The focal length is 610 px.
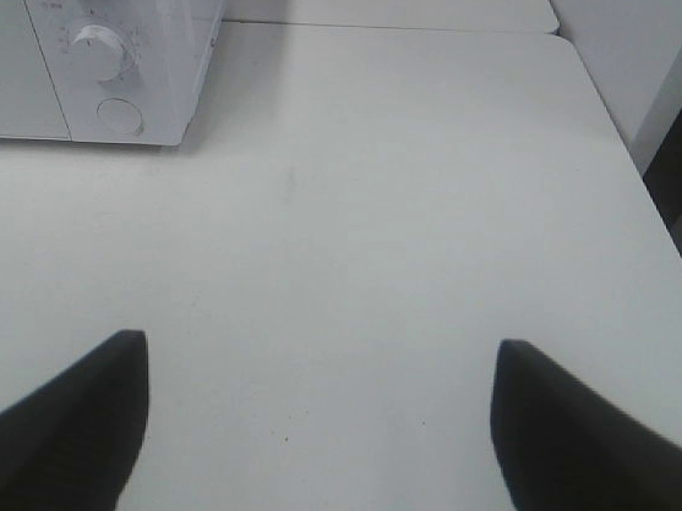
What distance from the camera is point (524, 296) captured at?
1.494 feet

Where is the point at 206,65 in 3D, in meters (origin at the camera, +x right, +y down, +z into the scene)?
(-0.129, -0.182, 0.575)

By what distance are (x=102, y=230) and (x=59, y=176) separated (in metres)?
0.08

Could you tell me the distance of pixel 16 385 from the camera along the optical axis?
0.39 meters

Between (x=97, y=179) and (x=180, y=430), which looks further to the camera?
(x=97, y=179)

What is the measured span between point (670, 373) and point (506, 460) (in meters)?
0.36

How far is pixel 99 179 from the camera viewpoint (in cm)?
50.8

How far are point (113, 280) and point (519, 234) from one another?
31.4 centimetres

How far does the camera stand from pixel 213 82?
599mm

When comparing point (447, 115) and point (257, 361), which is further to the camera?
point (447, 115)

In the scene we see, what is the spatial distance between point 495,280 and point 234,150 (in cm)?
24.9

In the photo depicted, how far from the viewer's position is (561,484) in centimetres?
9.8

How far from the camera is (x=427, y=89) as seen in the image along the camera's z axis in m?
0.61

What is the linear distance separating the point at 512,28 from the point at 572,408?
2.222 feet

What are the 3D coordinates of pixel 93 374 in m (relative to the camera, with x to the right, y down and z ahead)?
(-0.038, 0.018, 0.095)

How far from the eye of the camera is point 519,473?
112 millimetres

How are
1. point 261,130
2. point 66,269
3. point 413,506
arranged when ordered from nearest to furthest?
point 413,506 < point 66,269 < point 261,130

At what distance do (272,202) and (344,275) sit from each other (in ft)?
0.31

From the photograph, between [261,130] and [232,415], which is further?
[261,130]

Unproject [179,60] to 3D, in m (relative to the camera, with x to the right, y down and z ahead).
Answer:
(-0.128, -0.155, 0.476)

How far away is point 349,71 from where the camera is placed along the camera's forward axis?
0.62 metres

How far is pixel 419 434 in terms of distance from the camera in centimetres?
38.5

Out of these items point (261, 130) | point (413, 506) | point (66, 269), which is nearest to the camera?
point (413, 506)
